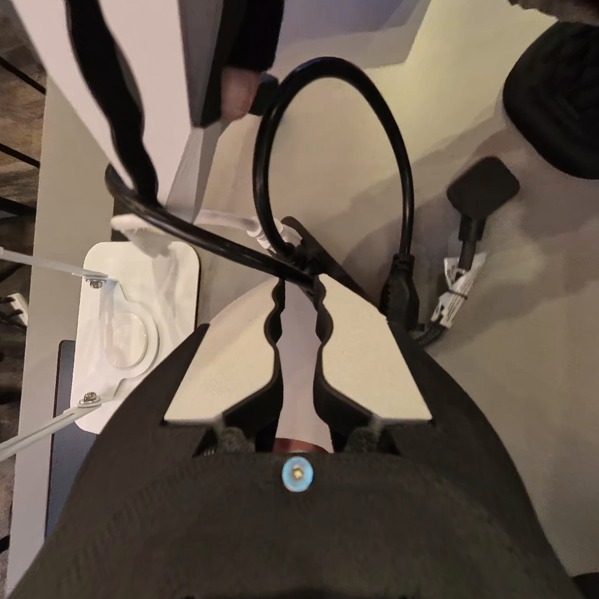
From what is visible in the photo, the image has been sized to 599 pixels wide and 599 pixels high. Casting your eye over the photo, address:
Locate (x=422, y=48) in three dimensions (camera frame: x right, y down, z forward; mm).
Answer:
(110, -224, 225)

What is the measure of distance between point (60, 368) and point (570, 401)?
52.4cm

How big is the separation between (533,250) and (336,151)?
7.32 inches

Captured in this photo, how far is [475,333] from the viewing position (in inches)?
8.02

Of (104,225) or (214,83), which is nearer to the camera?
(214,83)

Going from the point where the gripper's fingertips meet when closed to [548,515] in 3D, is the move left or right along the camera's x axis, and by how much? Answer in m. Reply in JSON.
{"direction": "right", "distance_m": 0.184}

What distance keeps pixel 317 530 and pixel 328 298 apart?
76mm

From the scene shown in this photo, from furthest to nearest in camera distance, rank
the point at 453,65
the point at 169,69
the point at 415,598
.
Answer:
the point at 453,65 > the point at 169,69 > the point at 415,598

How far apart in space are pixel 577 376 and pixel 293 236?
23.7 cm

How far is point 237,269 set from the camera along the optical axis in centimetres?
26.2

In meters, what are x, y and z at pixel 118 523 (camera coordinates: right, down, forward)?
(-0.031, 0.038, 0.043)

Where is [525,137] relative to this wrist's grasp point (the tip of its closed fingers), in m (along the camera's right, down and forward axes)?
(0.180, -0.119, 0.058)

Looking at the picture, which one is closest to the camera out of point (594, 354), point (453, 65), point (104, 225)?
point (594, 354)

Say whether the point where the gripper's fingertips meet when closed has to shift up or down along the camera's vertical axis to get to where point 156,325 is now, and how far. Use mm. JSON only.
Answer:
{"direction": "down", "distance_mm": 40}

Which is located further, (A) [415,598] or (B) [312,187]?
(B) [312,187]

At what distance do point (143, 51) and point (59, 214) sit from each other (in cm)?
38.1

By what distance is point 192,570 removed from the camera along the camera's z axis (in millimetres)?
38

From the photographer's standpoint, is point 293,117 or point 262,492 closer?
point 262,492

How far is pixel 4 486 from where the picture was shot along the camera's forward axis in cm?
138.6

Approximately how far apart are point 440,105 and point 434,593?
0.298 m

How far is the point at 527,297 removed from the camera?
196 millimetres

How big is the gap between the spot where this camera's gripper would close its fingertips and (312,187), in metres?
0.143

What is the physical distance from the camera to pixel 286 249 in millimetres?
152

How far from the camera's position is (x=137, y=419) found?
6.2 centimetres

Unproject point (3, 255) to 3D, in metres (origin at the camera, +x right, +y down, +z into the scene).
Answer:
(-0.210, -0.031, 0.178)

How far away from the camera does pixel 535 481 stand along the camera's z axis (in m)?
0.188

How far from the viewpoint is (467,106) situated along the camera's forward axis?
0.213 metres
